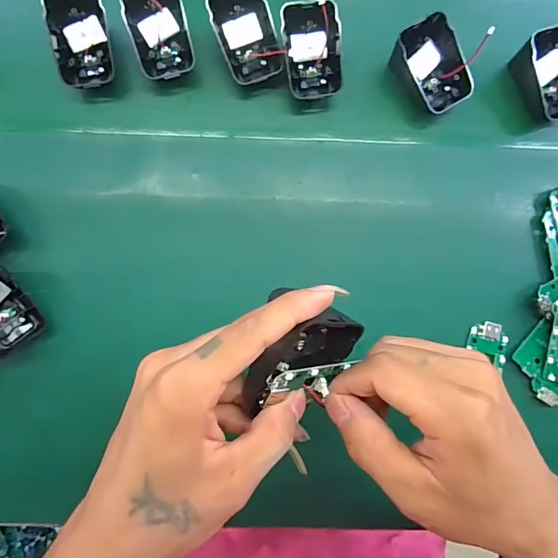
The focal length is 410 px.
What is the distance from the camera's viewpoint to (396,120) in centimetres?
34.9

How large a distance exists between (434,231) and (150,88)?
0.27 m

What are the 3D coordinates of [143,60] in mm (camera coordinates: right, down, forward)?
(-107, -173, 314)

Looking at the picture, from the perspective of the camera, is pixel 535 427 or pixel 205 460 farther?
pixel 535 427

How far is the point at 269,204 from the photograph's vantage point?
1.064 feet

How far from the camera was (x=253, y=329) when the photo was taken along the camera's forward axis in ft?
0.58

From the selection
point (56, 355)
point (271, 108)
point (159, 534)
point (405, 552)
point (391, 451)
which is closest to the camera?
point (159, 534)

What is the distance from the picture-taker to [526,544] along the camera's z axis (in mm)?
189

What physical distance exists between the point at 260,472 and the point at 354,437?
1.90 inches

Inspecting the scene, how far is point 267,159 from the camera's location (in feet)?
1.08

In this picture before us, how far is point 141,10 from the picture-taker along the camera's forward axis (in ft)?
1.02

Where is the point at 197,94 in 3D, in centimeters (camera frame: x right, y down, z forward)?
(-7.0, -15.9, 34.4)

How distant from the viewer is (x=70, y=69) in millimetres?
313

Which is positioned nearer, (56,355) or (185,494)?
(185,494)

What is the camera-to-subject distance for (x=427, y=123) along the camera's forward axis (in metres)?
0.35

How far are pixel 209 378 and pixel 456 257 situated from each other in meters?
0.24

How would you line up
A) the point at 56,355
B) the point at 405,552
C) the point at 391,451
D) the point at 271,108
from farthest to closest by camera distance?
the point at 405,552
the point at 271,108
the point at 56,355
the point at 391,451

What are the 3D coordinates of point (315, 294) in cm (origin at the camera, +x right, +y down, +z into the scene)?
(1.7, 0.7, 18.9)

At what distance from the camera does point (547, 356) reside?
1.042 feet

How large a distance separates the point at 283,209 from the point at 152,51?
164 millimetres

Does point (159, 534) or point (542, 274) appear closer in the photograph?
point (159, 534)

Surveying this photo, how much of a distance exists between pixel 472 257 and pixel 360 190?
103 mm
